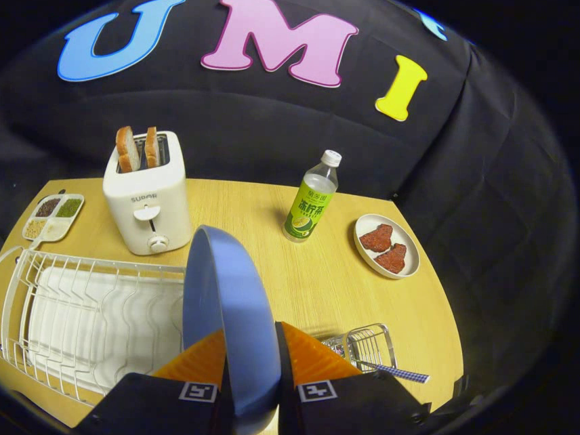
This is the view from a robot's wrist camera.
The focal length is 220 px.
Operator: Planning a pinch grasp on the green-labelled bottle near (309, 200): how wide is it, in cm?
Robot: Approx. 5.8 cm
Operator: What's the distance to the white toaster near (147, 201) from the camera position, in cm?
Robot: Approx. 25.1 cm
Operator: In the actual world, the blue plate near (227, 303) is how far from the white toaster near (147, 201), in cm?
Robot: Approx. 21.6 cm
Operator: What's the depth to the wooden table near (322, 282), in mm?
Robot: Approx. 381 mm
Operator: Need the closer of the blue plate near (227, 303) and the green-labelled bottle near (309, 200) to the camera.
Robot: The blue plate
